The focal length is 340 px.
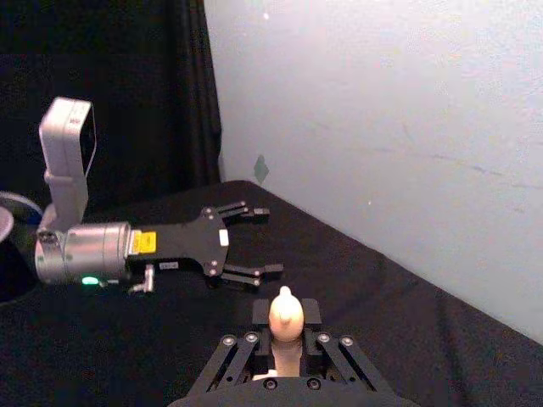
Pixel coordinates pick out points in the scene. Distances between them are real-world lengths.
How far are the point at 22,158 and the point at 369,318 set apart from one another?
0.806 m

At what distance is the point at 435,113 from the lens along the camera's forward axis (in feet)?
1.343

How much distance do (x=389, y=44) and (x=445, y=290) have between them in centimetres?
34.2

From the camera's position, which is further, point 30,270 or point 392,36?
point 392,36

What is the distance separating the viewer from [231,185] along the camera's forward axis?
2.734ft

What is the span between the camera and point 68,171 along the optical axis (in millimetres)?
228

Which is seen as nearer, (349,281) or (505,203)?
(505,203)

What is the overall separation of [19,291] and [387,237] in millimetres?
472

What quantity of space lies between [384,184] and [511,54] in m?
0.221

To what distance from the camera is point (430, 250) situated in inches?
18.29

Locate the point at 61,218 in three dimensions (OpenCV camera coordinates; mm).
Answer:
(-169, 12, 270)

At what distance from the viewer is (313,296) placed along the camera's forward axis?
0.451 metres

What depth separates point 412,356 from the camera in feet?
1.172

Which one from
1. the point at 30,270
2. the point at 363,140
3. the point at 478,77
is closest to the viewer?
the point at 30,270

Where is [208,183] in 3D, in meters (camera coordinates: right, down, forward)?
(-0.180, -0.059, 0.979)

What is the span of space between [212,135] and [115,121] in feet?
0.808

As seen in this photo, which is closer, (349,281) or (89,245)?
(89,245)

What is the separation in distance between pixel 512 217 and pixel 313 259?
0.884 feet

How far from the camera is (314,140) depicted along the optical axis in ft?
2.011

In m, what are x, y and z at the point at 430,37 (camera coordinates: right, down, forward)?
(0.189, -0.196, 0.390)

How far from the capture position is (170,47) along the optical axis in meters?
0.840

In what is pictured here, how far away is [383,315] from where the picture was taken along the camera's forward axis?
413 millimetres

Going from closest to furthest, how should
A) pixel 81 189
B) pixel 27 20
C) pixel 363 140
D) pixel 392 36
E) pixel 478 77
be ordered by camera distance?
pixel 81 189, pixel 478 77, pixel 392 36, pixel 363 140, pixel 27 20
